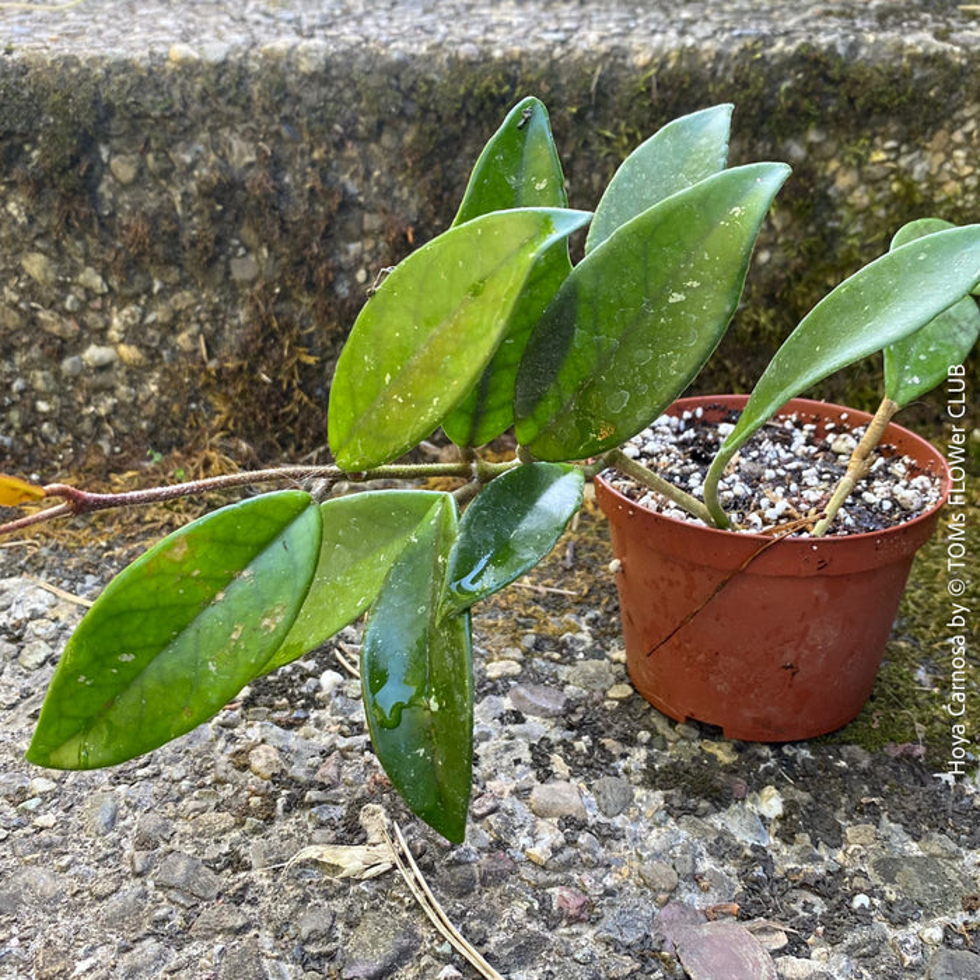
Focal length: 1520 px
Measured point to point, the terracotta plastic pot at [763, 608] and the brown stem at [730, 577] are 1.4 centimetres apart.
Of the dry leaf fragment at [354, 853] and the brown stem at [730, 577], the bigger one in real life is the brown stem.
To grasp the terracotta plastic pot at [763, 608], the gripper must open about 10.6 centimetres.
The estimated length of the glossy leaf at [496, 191] is 8.6 centimetres.
From the lens, the glossy leaf at [496, 191] is about 37.9 centimetres away.
